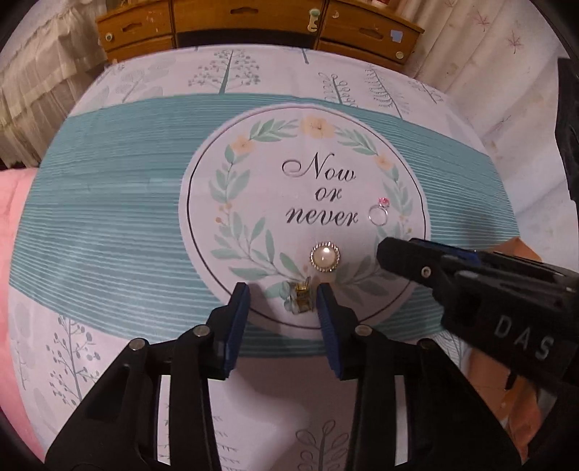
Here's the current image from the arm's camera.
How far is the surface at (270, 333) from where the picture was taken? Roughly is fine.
0.12 meters

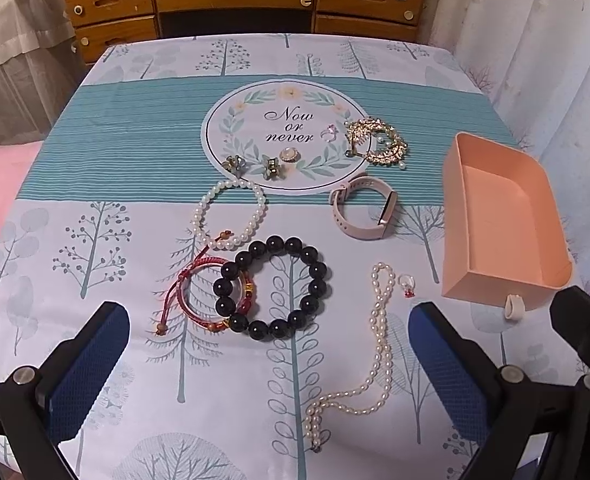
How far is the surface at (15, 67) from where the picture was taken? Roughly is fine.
0.75 meters

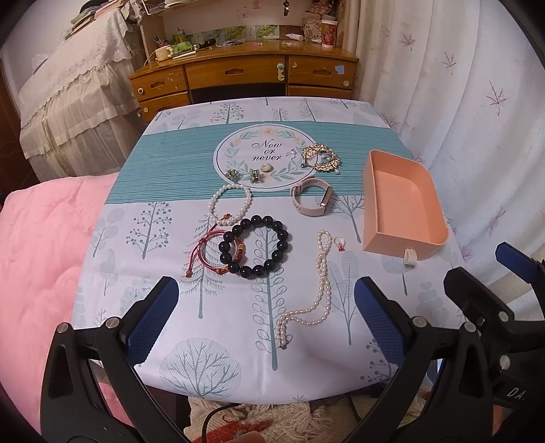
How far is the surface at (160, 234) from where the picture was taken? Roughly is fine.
0.29 meters

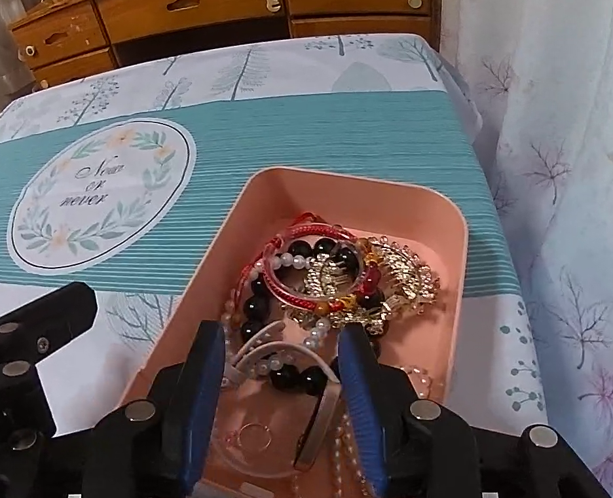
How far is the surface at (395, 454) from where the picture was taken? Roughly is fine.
0.07 meters

